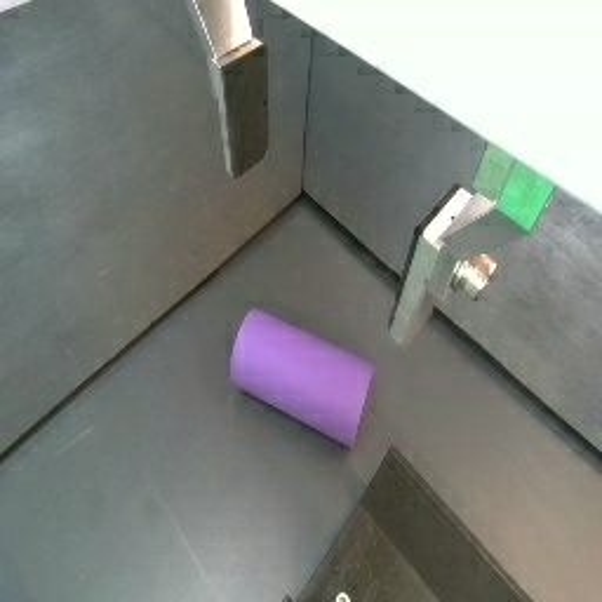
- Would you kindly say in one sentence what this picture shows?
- The picture shows a purple cylinder on a grey surface between grey walls, with the metal fingers of a gripper above it.
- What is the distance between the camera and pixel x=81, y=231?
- 29.8 cm
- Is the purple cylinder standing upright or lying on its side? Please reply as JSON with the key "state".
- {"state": "lying on its side"}
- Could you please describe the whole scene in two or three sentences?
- A purple cylinder rests on the dark grey floor of what looks like a bin or enclosure with grey walls. Two metal gripper fingers reach in from above, the right one with a bolt and a green part attached. A pale surface covers the upper right corner, and a dark angular object sits at the bottom edge.
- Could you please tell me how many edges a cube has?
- A cube has twelve edges.
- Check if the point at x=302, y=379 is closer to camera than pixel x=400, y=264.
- Yep
